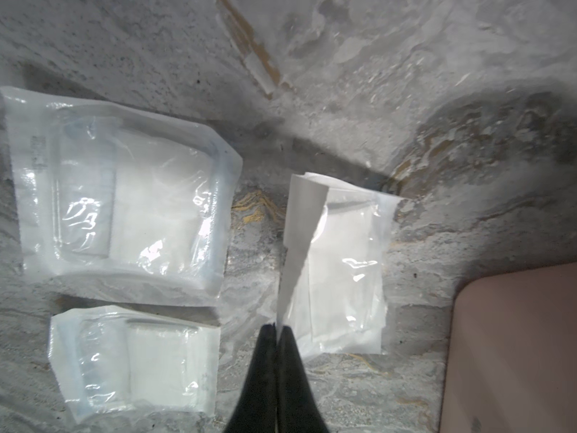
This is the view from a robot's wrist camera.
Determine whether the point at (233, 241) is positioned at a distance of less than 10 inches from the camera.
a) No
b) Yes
b
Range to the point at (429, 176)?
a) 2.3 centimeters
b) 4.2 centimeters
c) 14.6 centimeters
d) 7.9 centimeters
c
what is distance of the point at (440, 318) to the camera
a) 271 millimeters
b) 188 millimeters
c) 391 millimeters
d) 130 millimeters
b
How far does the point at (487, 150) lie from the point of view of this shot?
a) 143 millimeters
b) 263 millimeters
a
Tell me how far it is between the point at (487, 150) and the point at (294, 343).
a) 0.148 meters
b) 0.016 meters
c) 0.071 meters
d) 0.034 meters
a
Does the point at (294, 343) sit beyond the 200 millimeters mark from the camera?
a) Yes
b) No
b
